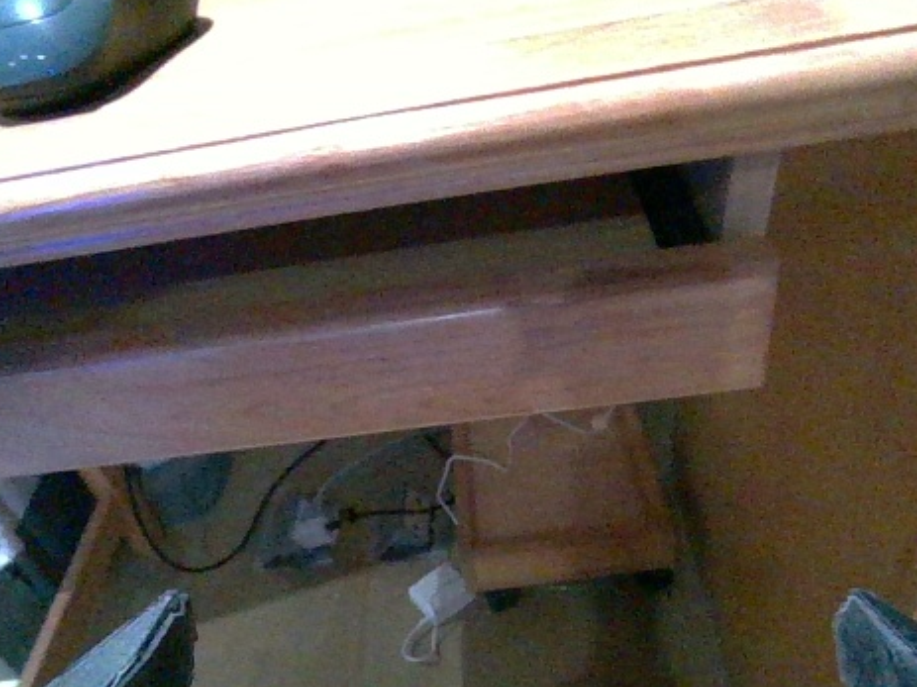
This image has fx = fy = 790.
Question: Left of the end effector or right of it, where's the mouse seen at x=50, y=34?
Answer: Left.

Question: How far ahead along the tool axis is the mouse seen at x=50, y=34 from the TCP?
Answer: 192 mm.

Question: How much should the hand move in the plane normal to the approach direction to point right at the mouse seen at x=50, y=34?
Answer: 128 mm to the left, 59 mm up.

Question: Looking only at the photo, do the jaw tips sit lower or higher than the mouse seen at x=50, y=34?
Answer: Lower.

